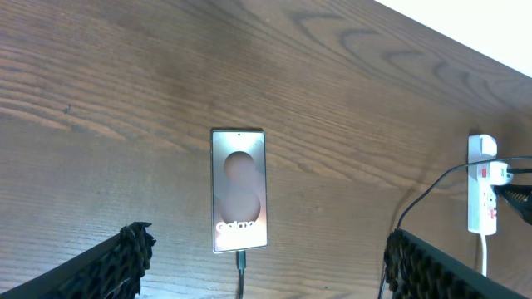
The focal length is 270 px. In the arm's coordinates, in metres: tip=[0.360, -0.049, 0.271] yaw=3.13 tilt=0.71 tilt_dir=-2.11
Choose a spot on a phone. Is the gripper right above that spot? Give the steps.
Phone: at (237, 144)
Where the gripper would land: (181, 202)
Gap right in the image ≈ 0.068 m
Gap up in the image ≈ 0.080 m
Image right, in the arm's axes = (cos(yaw), sin(yaw)) = (cos(3.13), sin(3.13)) = (-1.000, 0.012)
Image up, in the arm's axes = (-sin(yaw), cos(yaw)) = (-0.012, -1.000)
Move = gap right * image right + gap up * image up = 0.068 * (-1.000, 0.012) + 0.080 * (-0.012, -1.000) = (-0.069, -0.079) m
New position = tip + move = (0.360, -0.049) + (-0.069, -0.079) = (0.291, -0.128) m
Distance to move = sqrt((-0.069)^2 + (-0.079)^2) = 0.105 m
Lined up (within 0.02 m)? 0.105 >= 0.02, so no
